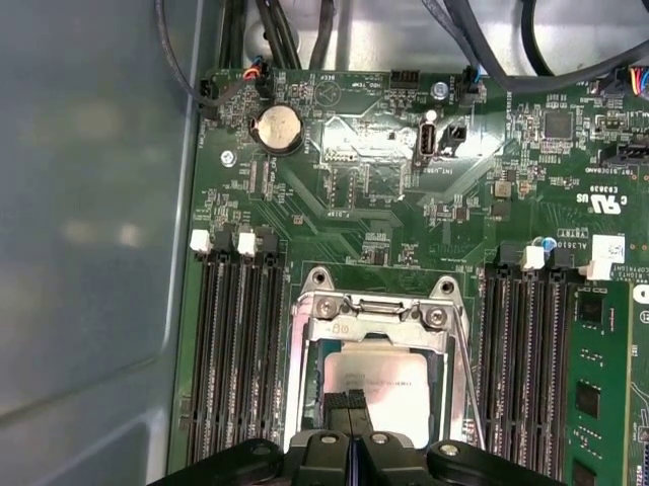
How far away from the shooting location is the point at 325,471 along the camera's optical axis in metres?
0.09

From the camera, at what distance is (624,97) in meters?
0.17

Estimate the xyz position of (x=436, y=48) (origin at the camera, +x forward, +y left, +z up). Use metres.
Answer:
(0.195, -0.056, 0.097)

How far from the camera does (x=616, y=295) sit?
0.466 ft

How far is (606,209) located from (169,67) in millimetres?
194

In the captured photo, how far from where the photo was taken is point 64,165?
112mm

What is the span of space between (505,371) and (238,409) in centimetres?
11.5

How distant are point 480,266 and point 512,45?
0.11 meters

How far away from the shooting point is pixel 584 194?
0.17 meters

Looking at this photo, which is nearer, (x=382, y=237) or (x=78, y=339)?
(x=78, y=339)

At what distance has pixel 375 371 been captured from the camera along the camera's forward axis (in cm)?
16.7

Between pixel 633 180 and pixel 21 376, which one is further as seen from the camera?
pixel 633 180

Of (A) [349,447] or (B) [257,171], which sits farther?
(B) [257,171]

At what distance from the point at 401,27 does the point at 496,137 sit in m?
0.07

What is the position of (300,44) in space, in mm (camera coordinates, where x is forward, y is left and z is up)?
(205, 11, 104)

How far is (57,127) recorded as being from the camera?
0.11 m

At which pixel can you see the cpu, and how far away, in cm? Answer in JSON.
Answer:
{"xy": [390, 389], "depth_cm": 16.5}

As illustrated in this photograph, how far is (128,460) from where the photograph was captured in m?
0.16
